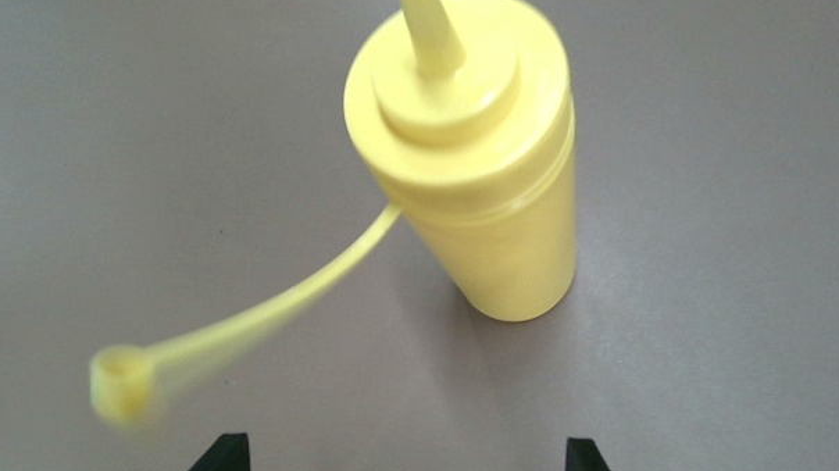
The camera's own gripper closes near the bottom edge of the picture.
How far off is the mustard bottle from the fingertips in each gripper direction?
right: 1.3 cm / up: 9.9 cm / back: 2.5 cm
